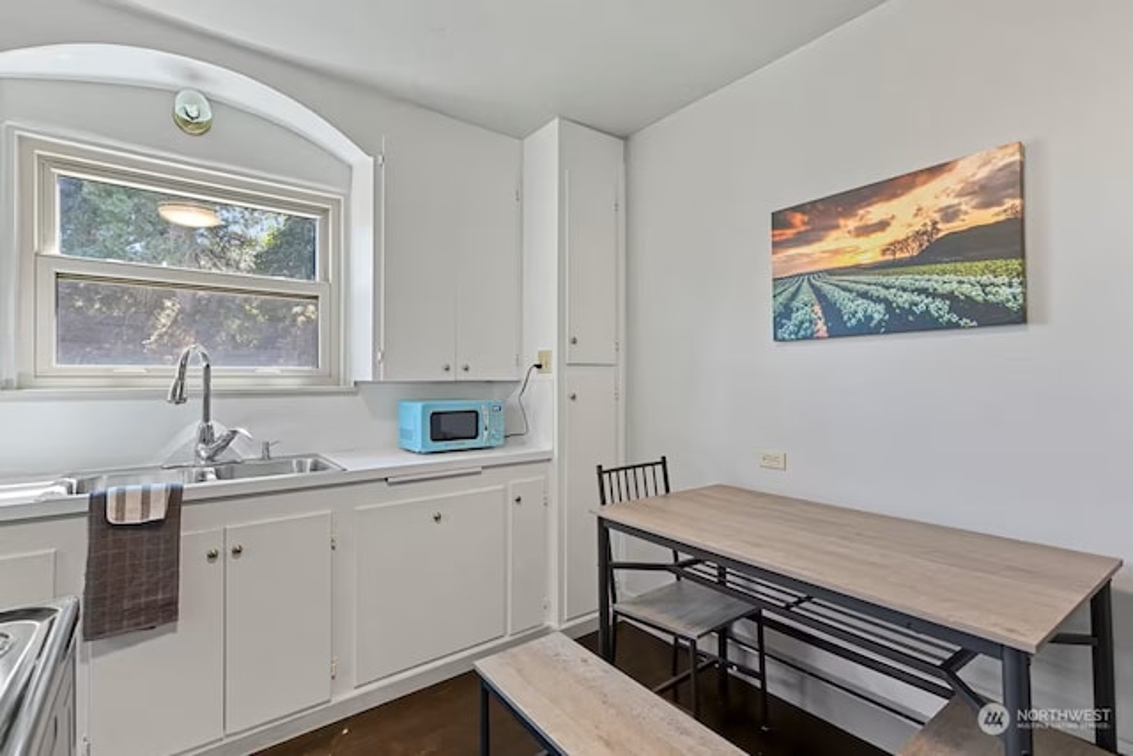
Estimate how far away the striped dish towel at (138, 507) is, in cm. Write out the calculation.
Edge pixels: (105, 506), (169, 503)
True size ≈ 20.0 cm
Size in the image = √((169 − 105)² + (506 − 503)²) = 64 px
Focal length ≈ 550 px
Distance = focal length × true size ÷ size in the image = 550 × 20.0 ÷ 64 = 171.9 cm
